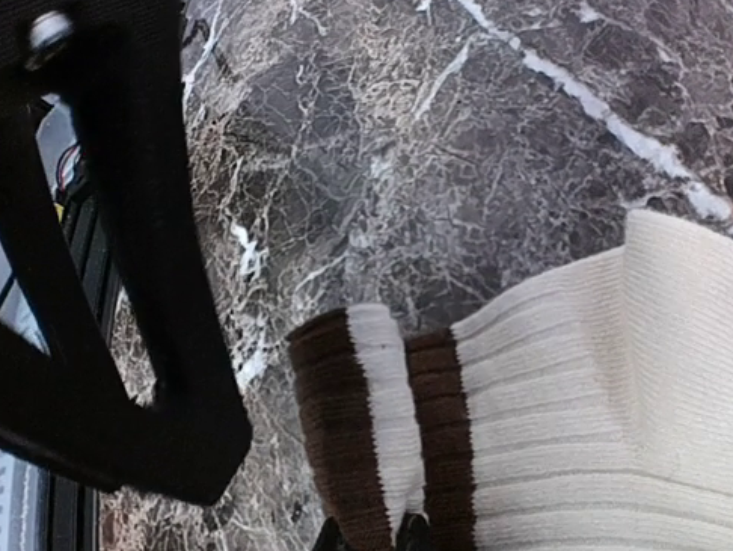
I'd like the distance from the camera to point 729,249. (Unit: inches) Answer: 3.2in from the camera.
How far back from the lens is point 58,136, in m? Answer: Close to 0.443m.
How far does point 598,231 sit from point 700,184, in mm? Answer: Looks like 26mm.
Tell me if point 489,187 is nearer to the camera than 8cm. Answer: no
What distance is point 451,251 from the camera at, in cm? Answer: Close to 12.7cm.
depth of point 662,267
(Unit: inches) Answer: Roughly 3.5in.
